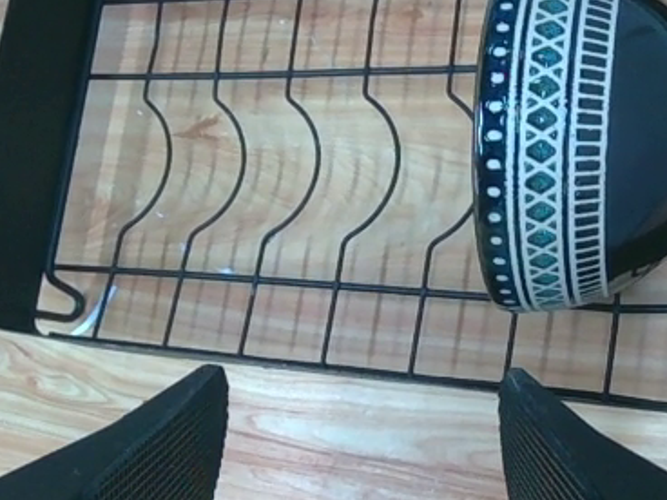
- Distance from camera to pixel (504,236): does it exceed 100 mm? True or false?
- true
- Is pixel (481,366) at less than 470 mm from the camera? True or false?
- true
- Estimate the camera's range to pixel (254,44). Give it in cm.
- I'd say 37.5 cm.
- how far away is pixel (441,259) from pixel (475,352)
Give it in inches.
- That's roughly 1.6 in.
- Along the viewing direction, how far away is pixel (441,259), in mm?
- Its depth is about 320 mm.
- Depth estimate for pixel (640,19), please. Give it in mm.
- About 204 mm.
